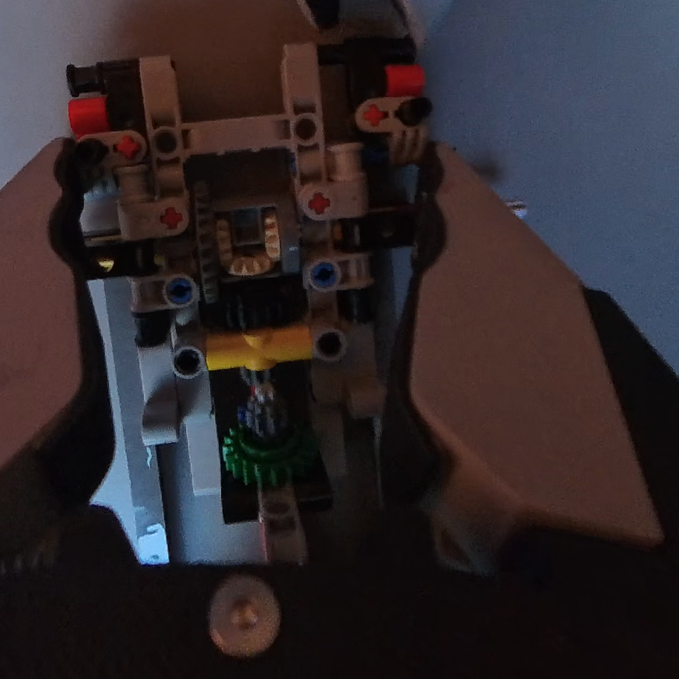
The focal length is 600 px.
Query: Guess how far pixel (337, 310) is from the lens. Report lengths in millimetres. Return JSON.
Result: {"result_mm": 142}
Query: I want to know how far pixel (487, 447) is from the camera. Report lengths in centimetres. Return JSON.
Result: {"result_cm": 7.5}
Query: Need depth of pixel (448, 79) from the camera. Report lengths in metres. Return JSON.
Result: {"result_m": 0.147}
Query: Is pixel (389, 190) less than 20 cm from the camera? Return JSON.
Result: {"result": true}
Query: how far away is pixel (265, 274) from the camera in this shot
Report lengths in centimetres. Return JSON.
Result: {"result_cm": 13.7}
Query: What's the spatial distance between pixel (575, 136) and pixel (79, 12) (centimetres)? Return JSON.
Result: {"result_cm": 13.0}
